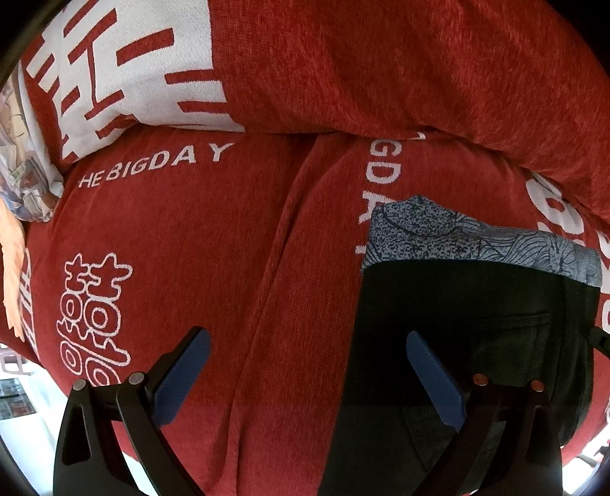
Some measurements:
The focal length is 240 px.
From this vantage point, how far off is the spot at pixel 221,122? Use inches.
8.0 inches
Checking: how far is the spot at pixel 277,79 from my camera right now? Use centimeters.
14.7 centimeters
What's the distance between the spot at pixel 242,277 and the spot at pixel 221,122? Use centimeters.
16.1 centimeters
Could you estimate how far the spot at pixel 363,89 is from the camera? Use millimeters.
161 millimeters
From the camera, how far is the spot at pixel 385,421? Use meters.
0.099 meters
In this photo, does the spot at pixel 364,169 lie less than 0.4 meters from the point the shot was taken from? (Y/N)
Y
